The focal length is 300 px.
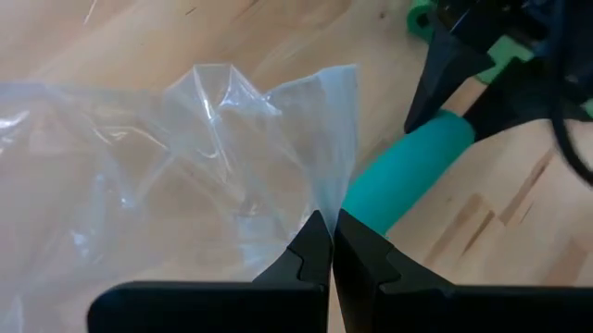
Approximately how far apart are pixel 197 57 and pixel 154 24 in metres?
0.032

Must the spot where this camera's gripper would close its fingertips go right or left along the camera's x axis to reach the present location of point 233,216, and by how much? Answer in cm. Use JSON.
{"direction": "left", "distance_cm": 5.1}

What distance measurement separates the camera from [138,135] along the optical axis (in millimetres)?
178

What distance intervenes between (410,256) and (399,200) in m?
0.068

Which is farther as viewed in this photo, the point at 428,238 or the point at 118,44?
the point at 428,238

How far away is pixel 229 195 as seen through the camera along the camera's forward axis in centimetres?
18.9

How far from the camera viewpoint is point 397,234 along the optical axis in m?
0.224

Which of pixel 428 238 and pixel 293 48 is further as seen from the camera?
pixel 428 238

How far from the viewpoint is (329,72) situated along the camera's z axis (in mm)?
217

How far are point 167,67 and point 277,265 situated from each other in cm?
16.9

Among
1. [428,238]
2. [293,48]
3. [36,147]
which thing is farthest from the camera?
[428,238]

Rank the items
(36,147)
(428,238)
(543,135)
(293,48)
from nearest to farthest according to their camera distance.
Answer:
(36,147)
(293,48)
(428,238)
(543,135)

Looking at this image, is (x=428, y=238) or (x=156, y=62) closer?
(x=156, y=62)

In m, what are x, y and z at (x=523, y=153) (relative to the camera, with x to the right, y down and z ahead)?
(0.199, -0.014, 0.263)

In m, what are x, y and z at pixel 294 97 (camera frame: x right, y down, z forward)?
(-0.003, -0.049, 0.208)

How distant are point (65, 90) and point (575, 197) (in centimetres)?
41.4

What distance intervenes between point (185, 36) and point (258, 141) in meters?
0.081

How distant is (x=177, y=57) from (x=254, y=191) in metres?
0.098

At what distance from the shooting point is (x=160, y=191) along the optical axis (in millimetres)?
179

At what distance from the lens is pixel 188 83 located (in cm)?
18.9

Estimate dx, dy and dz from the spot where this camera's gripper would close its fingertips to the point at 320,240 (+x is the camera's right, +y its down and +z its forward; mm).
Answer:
(-5, -1, -34)

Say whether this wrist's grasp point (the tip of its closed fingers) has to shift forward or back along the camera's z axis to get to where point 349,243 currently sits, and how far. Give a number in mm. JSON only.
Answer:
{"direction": "back", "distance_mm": 35}

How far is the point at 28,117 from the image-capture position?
164 mm

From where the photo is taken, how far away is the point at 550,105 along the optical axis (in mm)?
174

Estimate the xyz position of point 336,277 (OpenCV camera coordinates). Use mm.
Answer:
(11, 32, 87)

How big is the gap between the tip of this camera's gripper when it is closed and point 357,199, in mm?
74

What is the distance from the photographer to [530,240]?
259 millimetres
